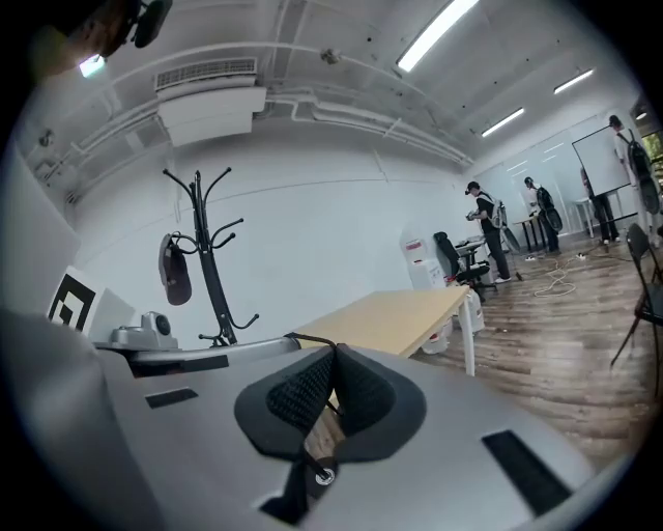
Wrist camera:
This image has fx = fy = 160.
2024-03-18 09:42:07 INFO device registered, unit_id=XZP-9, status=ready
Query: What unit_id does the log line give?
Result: XZP-9
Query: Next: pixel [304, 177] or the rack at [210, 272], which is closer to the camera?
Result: The rack at [210, 272] is in front.
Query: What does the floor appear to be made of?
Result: It looks like wood or wood-style planks.
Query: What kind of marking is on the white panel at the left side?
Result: A black and white square marker
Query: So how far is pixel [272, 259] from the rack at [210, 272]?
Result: Around 0.90 meters, point to point.
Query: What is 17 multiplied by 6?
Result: 102
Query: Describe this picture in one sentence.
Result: A fisheye view of a white-walled room shows a gripper in the foreground, a black coat stand, a table, and several people standing near the far end.
